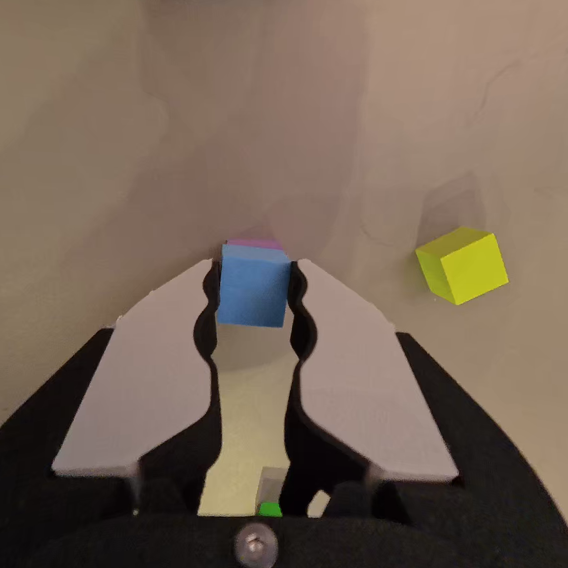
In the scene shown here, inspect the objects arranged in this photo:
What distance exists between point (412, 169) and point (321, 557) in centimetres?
17.5

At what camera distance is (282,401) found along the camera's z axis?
20.8cm

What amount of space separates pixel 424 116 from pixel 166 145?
4.78 inches

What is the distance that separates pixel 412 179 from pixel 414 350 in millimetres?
122

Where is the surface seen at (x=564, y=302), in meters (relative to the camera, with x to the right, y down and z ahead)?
(0.151, 0.011, 0.213)

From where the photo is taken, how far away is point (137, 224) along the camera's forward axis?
0.174m

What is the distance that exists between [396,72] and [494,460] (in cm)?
16.6

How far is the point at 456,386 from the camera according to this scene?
0.268 feet

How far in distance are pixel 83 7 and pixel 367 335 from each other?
0.176 metres

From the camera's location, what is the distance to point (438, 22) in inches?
6.73

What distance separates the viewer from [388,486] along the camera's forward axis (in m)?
0.062

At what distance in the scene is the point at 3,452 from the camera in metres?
0.059

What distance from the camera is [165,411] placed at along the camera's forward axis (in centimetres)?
6.9

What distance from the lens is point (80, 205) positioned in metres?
0.169

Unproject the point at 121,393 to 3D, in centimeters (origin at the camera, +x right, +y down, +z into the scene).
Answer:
(-3.4, 2.3, 7.2)

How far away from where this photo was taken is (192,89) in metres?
0.164

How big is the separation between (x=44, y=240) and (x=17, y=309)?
1.57 inches

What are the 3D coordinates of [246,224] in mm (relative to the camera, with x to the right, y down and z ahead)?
(-20, -29, 181)
